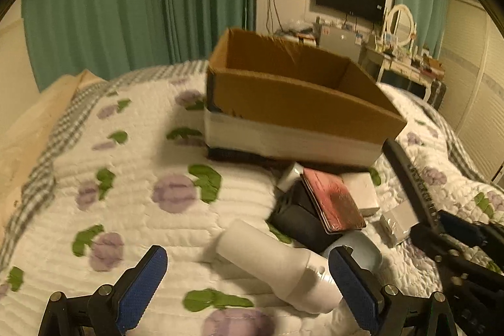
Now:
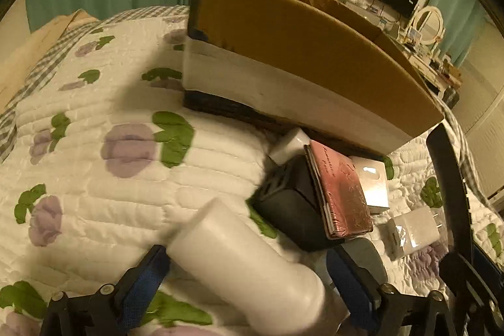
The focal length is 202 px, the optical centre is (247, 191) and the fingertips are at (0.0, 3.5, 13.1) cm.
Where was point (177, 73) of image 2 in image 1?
[194, 132]
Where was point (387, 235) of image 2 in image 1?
[382, 229]
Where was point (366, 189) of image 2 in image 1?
[356, 196]
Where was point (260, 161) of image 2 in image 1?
[271, 192]
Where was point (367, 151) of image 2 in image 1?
[353, 167]
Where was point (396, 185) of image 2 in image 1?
[385, 189]
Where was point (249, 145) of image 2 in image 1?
[261, 181]
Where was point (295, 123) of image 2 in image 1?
[292, 159]
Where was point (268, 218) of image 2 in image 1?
[283, 230]
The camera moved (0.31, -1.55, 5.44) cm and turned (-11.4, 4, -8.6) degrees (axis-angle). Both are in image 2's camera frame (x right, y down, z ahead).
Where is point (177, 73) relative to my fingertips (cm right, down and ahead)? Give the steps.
Same point in image 1: (194, 132)
Lens distortion: too large to triangulate
Depth: about 19.1 cm
Right of the camera: about -8.0 cm
Down from the camera: about -13.3 cm
From the fingertips = (right, down, depth) - fingertips = (-8.0, -13.3, 19.1) - (0.0, 3.5, 13.1) = (-8.0, -16.8, 6.0) cm
Between the fingers? no
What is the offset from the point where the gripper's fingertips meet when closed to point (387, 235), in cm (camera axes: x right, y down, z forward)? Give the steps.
Same point in image 1: (382, 229)
Lens distortion: too large to triangulate
Depth: about 15.2 cm
Right of the camera: about 13.2 cm
Down from the camera: about 4.2 cm
From the fingertips = (right, down, depth) - fingertips = (13.2, 4.2, 15.2) - (0.0, 3.5, 13.1) = (13.2, 0.7, 2.1) cm
Between the fingers? no
